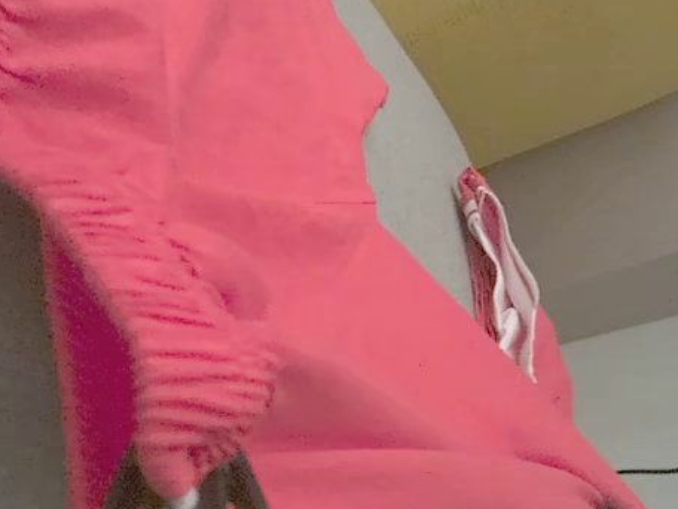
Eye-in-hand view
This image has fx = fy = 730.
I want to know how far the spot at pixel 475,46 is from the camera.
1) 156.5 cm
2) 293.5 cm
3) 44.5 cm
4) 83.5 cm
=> 4
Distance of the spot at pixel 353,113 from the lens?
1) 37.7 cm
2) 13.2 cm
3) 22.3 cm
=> 1
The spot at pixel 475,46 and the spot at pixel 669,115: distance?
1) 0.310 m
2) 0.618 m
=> 1
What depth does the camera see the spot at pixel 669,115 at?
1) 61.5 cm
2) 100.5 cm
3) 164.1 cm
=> 2
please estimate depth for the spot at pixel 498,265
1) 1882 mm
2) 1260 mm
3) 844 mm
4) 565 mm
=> 4
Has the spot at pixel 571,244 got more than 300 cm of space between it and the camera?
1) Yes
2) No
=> 2
